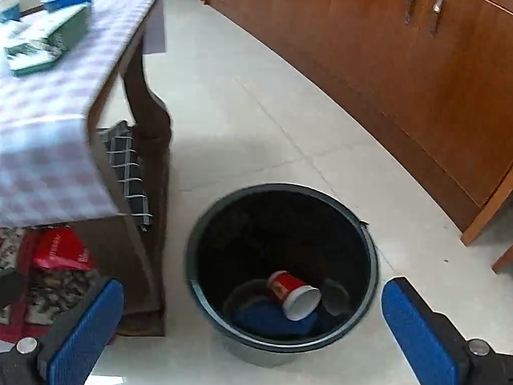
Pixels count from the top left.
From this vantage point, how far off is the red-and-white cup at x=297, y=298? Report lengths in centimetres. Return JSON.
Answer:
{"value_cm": 50}
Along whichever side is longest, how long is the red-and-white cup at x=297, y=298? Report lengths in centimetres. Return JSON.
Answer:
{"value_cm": 10}
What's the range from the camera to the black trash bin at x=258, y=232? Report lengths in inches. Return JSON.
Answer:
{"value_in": 20}
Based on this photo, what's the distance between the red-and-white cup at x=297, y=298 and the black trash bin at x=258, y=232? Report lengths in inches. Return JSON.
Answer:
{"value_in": 5}
